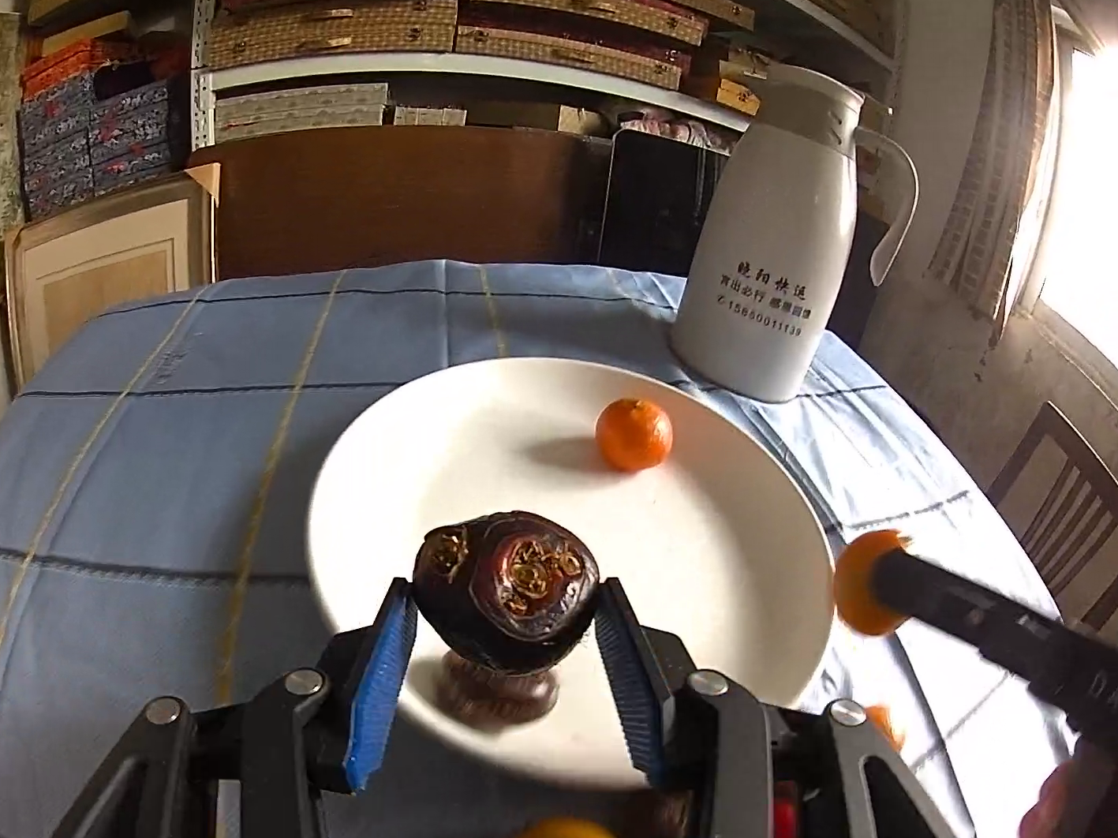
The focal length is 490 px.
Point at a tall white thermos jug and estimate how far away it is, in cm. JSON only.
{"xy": [771, 256], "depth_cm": 31.3}
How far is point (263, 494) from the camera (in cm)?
24.5
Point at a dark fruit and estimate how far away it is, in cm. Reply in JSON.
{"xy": [503, 587], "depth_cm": 10.9}
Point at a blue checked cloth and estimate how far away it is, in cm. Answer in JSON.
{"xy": [144, 448], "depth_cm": 25.7}
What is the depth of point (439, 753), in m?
0.16
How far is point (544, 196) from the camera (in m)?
0.98
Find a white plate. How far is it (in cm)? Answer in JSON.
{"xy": [714, 544], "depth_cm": 24.6}
